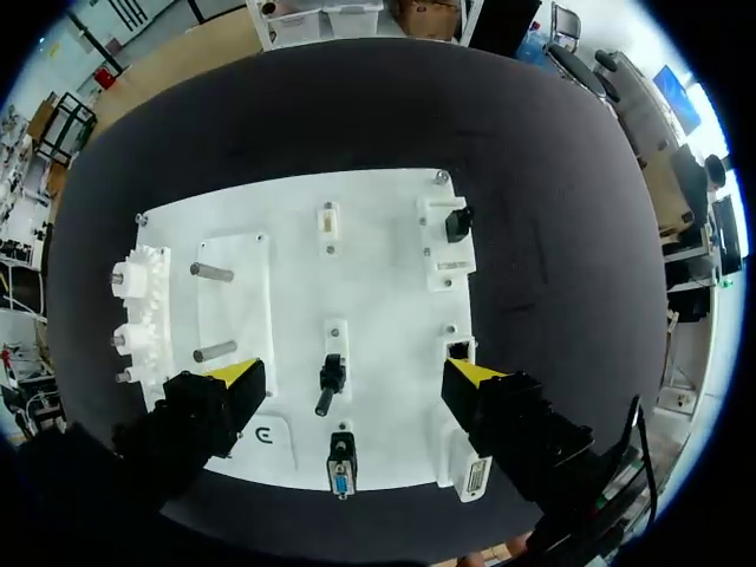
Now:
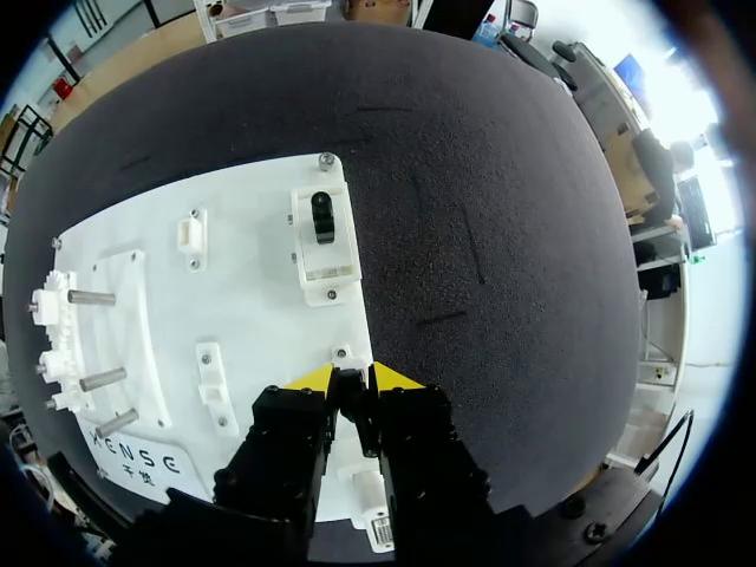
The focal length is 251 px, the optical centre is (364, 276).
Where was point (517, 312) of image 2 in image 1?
[570, 309]
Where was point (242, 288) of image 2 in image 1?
[373, 273]
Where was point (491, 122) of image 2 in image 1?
[555, 148]
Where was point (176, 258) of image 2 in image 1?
[308, 242]
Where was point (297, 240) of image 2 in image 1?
[427, 238]
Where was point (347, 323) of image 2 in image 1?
[457, 305]
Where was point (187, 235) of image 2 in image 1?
[329, 224]
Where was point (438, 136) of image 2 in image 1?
[517, 160]
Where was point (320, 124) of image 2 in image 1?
[427, 142]
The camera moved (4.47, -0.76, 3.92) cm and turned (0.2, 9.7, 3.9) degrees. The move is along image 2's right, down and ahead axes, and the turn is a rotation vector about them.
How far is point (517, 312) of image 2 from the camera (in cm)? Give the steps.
In image 1: (570, 309)
Lens distortion: too large to triangulate
Depth ≈ 16.0 cm
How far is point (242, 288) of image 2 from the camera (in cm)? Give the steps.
In image 1: (373, 273)
Lens distortion: too large to triangulate
Depth ≈ 12.6 cm
